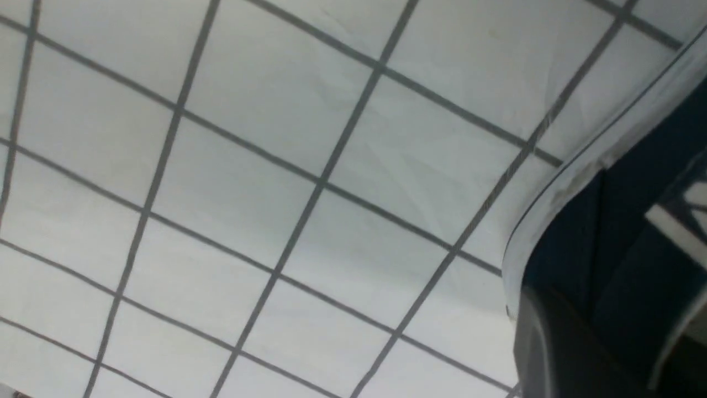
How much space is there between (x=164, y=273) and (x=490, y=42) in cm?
12.9

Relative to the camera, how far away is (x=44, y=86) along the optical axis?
151 mm

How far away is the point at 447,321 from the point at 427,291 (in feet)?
0.044

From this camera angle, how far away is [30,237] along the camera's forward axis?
177 millimetres

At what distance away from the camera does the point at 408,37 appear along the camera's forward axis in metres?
0.131

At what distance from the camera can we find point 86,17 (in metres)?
0.141

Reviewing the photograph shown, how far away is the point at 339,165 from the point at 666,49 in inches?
3.53

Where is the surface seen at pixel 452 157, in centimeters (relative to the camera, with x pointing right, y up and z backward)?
(2.8, 1.3, -14.4)

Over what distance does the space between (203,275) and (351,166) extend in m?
0.067

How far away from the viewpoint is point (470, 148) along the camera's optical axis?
0.467 feet

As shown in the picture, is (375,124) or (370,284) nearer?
(375,124)

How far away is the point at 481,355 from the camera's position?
6.79 inches

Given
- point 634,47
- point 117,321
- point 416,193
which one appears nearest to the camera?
point 634,47

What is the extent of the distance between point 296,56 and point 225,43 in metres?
0.020

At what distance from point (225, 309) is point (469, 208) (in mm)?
93

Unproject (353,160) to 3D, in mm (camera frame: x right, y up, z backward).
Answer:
(0, 13, -147)

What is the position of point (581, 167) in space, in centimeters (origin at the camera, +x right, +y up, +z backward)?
(5.9, 0.9, -13.0)

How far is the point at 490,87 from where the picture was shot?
0.448ft

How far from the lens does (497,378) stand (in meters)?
0.176

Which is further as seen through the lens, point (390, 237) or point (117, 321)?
point (117, 321)

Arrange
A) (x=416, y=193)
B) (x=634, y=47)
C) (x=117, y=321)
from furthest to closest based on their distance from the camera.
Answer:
(x=117, y=321) > (x=416, y=193) > (x=634, y=47)

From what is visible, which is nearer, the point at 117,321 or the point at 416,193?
the point at 416,193

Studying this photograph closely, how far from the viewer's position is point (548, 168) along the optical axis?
0.447 ft
